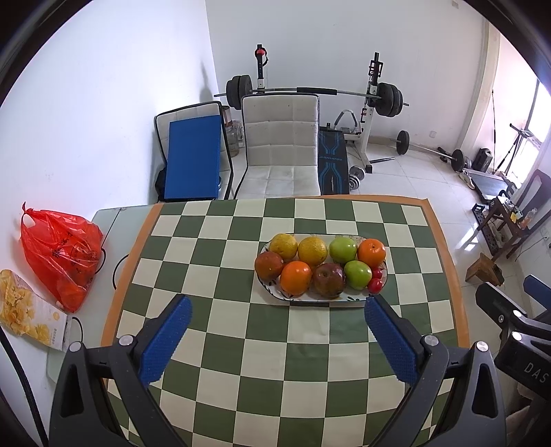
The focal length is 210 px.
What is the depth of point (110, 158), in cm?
65.7
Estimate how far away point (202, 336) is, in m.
0.36
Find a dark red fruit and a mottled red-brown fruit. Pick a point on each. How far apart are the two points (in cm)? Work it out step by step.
Dark red fruit: at (269, 265), depth ~ 38.0 cm
Mottled red-brown fruit: at (329, 280), depth ~ 35.8 cm
Gap in the image plane ~ 10.9 cm
Depth gap = 38.0 - 35.8 = 2.2 cm
Straight-line distance = sqrt(gap in the image plane**2 + depth gap**2) = sqrt(10.9**2 + 2.2**2) = 11.1 cm
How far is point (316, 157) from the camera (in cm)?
109.9
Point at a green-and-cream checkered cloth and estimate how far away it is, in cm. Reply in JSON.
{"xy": [220, 261], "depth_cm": 46.5}
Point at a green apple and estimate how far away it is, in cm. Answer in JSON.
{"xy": [343, 249], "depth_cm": 40.9}
